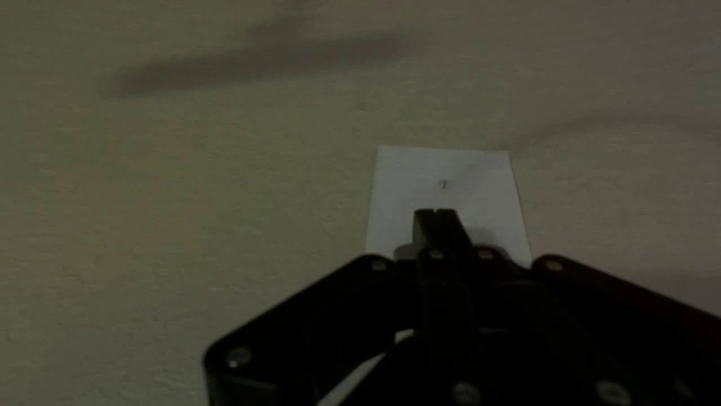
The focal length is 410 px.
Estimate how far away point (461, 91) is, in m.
0.298
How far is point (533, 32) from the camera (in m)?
0.354
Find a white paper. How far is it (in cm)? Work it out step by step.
Pixel: (394, 175)
Edges: (370, 199), (521, 208)
Size in pixels = sqrt((521 - 370)**2 + (208 - 199)**2) = 151 px
True size ~ 8.2 cm
Distance from the camera = focal length * true size / size in pixels = 410 * 8.2 / 151 = 22.3 cm
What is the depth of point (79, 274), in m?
0.203
